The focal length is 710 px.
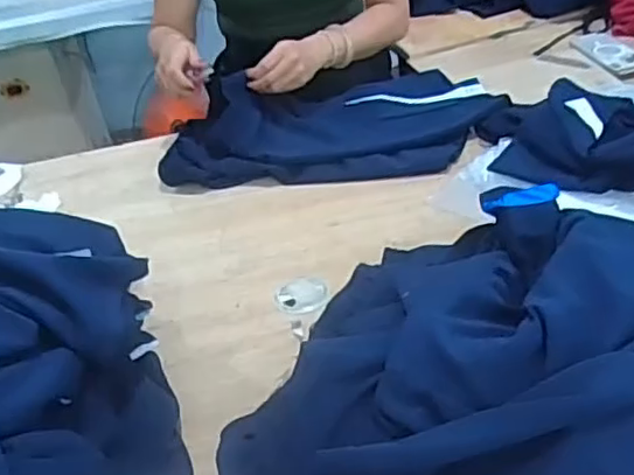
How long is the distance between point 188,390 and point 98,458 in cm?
18.4

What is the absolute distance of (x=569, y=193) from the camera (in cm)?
83.2

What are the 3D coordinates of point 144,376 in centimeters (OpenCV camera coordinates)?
(-16.7, 13.4, 67.3)

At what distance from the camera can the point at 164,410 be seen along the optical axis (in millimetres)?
659

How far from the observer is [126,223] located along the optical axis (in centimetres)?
99.0

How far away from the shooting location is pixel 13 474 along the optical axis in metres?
0.469

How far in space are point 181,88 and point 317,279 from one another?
1.309ft

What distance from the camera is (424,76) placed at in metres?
1.205

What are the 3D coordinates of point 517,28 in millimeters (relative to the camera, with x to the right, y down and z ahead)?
(399, -414, 1435)

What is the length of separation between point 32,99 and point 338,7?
1.180 meters

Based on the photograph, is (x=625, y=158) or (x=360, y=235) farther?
(x=360, y=235)

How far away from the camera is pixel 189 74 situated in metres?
1.047

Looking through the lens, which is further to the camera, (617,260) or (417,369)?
(617,260)

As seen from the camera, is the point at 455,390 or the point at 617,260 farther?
the point at 617,260

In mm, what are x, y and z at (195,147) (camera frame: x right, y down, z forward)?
(-179, -131, 1049)

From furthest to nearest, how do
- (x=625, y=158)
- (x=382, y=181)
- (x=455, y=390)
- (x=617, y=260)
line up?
1. (x=382, y=181)
2. (x=625, y=158)
3. (x=617, y=260)
4. (x=455, y=390)

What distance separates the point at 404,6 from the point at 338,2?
139 millimetres

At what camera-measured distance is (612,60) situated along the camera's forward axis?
123.7 cm

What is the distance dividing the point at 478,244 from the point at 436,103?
0.494 meters

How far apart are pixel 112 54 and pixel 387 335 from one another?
2096 mm

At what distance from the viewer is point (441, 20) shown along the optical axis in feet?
4.954

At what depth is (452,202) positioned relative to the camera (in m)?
0.922

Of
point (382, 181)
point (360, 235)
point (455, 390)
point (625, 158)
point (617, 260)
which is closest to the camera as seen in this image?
point (455, 390)
